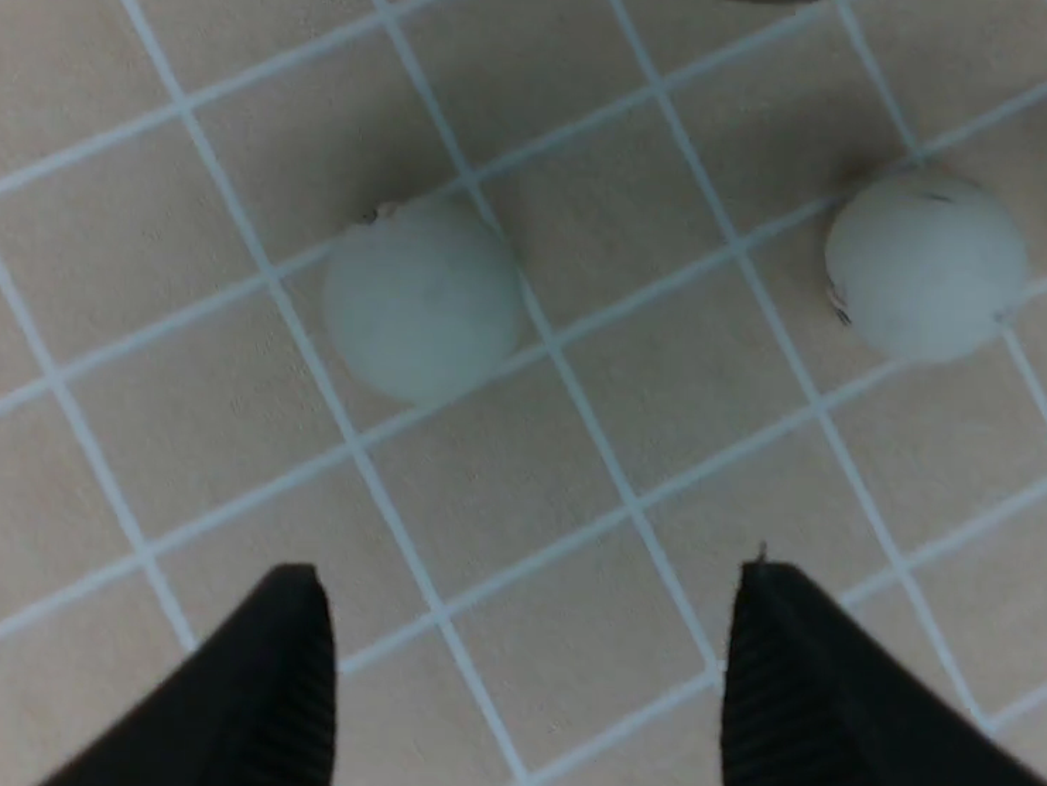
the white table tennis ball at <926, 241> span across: 3.9 centimetres
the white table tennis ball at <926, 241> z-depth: 25.4 centimetres
